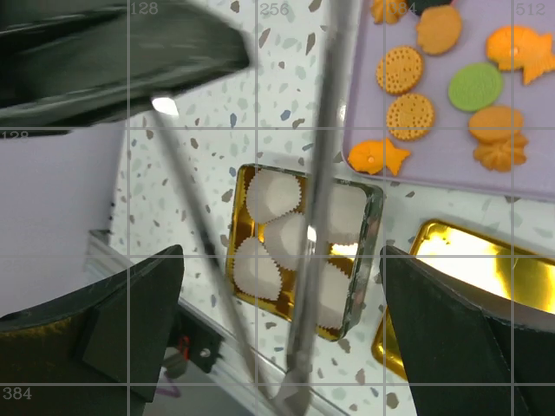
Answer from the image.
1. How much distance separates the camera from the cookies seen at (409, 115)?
Estimated at 344 mm.
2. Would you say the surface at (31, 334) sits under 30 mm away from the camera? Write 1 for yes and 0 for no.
0
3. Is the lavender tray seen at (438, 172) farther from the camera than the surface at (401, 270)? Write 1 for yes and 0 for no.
1
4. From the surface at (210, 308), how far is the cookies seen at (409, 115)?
~397 mm
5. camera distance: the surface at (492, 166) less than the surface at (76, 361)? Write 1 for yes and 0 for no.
0
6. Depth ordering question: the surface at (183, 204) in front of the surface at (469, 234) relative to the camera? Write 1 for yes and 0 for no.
0
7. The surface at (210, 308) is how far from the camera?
536 mm.
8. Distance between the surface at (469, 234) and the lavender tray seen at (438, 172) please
About 68 mm, straight-line.
